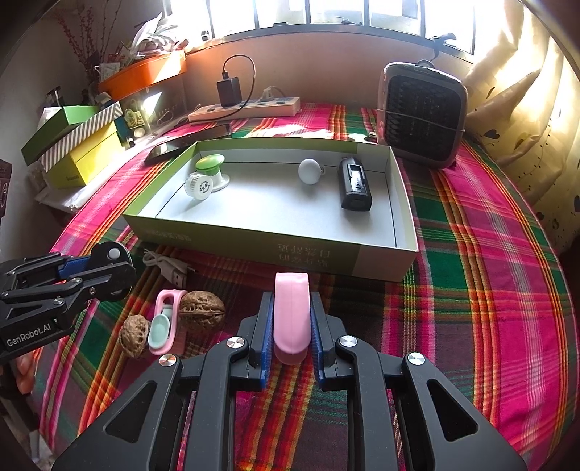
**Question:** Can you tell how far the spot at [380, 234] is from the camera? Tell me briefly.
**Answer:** I'd estimate 17.3 cm.

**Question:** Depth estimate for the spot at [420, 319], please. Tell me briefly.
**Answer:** 12.5 cm from the camera.

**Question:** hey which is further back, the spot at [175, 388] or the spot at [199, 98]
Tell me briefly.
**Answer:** It would be the spot at [199, 98].

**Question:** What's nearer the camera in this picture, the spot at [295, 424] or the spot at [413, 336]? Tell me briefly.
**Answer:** Looks like the spot at [295, 424].

